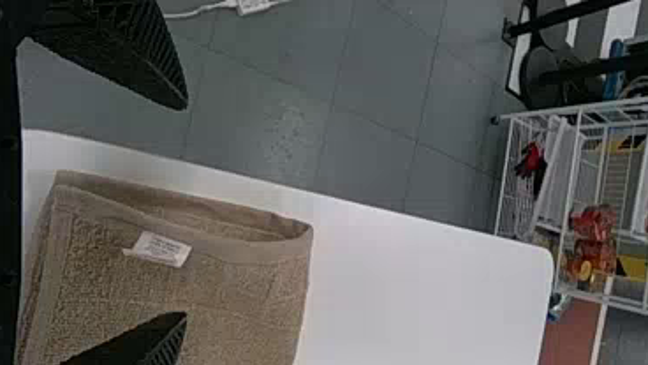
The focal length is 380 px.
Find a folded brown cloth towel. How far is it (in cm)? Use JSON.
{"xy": [240, 298], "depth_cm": 26.4}
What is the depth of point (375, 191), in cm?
138.5
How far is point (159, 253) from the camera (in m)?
0.230
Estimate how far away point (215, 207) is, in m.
0.252
